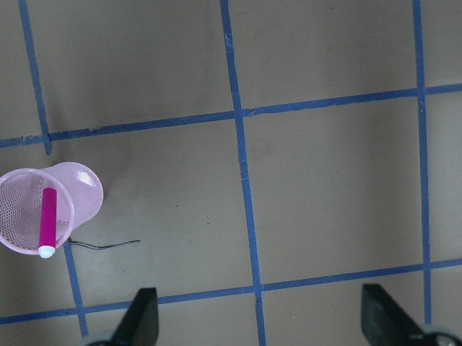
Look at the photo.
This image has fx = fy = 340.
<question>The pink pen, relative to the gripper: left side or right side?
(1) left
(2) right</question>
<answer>(1) left</answer>
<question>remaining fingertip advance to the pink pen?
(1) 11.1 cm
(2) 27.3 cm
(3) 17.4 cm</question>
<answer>(3) 17.4 cm</answer>
